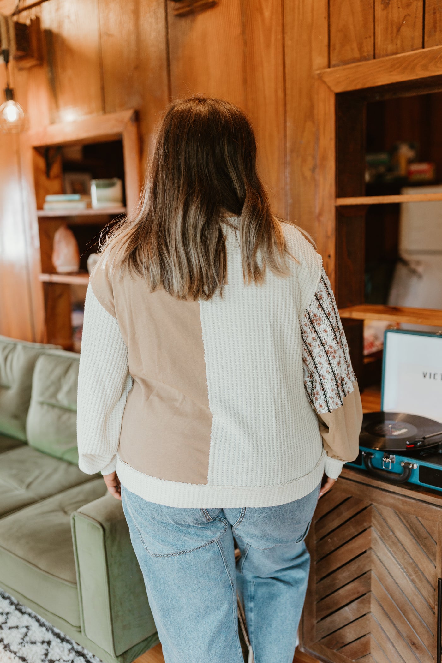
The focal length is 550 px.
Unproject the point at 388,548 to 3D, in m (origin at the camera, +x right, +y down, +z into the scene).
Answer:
(0.44, 0.57, 1.45)

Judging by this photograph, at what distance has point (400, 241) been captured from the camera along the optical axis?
377cm

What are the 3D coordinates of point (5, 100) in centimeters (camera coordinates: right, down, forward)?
(-98, -105, 253)

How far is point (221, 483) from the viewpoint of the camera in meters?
1.13

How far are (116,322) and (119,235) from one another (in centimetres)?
18

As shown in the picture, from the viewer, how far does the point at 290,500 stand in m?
1.17

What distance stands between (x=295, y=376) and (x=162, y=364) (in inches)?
11.2

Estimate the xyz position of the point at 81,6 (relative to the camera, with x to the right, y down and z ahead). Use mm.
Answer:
(-599, -1400, 2385)

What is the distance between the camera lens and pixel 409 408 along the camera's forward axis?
5.51 feet

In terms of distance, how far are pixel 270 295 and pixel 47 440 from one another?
5.36ft

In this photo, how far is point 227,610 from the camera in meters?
1.26

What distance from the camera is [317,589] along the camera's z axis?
1.63m

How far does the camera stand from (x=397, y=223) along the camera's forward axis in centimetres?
391

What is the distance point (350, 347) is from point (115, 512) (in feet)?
3.04

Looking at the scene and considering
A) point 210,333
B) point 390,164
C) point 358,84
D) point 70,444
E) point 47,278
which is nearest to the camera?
point 210,333

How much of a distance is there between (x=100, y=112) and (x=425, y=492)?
77.3 inches

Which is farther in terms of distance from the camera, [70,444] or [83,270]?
[83,270]

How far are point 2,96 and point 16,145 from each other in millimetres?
278

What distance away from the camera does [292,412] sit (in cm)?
117

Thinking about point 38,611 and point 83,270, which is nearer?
point 38,611

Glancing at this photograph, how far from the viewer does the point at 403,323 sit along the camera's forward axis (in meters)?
2.07

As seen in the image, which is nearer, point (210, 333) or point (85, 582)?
point (210, 333)

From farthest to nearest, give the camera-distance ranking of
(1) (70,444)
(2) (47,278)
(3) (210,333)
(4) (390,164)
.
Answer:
(4) (390,164), (2) (47,278), (1) (70,444), (3) (210,333)
